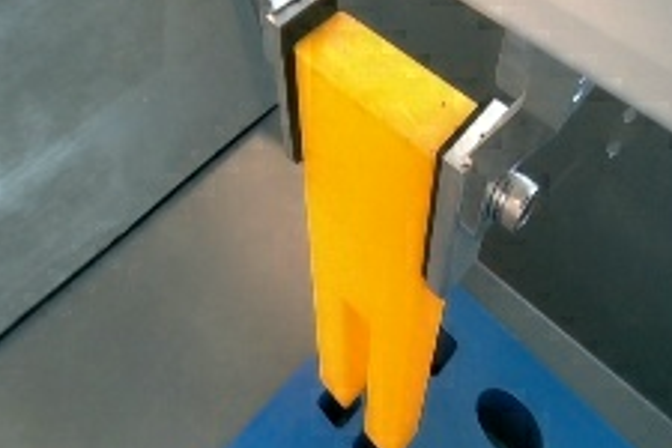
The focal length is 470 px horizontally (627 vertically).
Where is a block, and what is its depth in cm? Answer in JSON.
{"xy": [374, 258], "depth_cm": 14.8}
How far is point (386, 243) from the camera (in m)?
0.139
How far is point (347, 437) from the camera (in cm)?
29.4
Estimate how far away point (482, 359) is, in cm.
31.6
